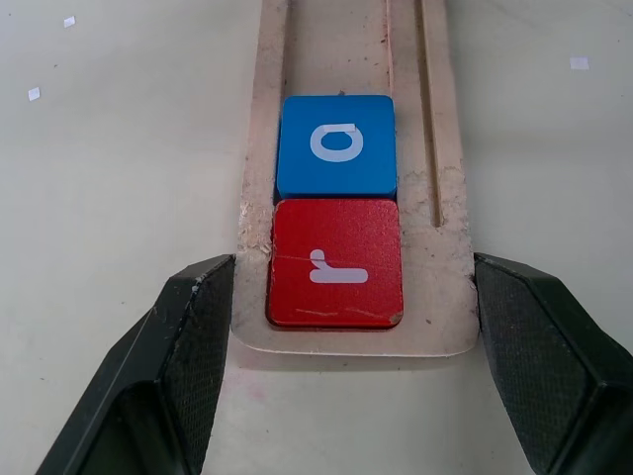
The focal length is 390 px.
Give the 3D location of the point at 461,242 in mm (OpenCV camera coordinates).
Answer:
(38, 1, 100)

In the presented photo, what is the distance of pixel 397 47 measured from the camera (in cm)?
12.2

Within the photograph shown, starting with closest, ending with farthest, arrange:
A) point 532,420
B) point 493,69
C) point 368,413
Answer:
point 532,420 → point 368,413 → point 493,69

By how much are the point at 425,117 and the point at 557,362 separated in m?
0.075

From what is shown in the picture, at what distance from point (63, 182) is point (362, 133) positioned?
9.4 centimetres

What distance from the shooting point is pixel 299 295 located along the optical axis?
96 millimetres

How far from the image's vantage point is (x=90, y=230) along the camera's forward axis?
114 millimetres

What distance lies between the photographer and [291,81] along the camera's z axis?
0.412ft

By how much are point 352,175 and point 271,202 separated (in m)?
0.023

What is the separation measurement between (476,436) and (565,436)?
2.8 cm

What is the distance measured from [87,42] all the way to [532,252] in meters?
0.164

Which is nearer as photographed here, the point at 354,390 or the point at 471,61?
the point at 354,390

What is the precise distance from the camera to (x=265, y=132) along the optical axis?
116mm

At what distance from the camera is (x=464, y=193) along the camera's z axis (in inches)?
4.13

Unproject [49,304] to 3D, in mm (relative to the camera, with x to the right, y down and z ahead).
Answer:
(-74, 18, 108)

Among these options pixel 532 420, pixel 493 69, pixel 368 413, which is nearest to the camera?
pixel 532 420

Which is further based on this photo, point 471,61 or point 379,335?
point 471,61

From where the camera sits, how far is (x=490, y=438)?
8.8 centimetres

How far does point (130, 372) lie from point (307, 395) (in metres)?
0.047

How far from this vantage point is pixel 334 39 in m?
0.129

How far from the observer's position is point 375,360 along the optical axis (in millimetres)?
96

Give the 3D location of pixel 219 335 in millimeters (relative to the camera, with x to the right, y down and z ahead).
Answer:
(-22, 22, 89)

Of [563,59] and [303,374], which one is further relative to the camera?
[563,59]
